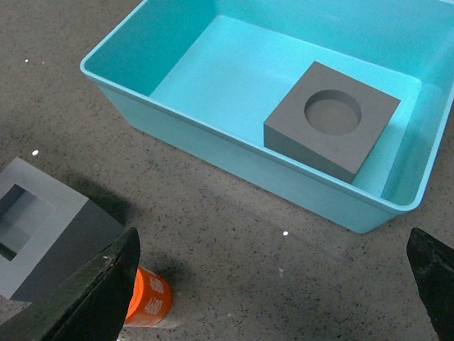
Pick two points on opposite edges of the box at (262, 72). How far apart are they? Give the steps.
Physical size ~ 31.7 cm
Edges: (117, 27), (443, 128)
Size in pixels = sqrt((443 - 117)**2 + (128 - 27)**2) = 341 px
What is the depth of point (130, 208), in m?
0.35
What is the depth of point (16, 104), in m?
0.43
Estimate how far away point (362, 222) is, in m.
0.28
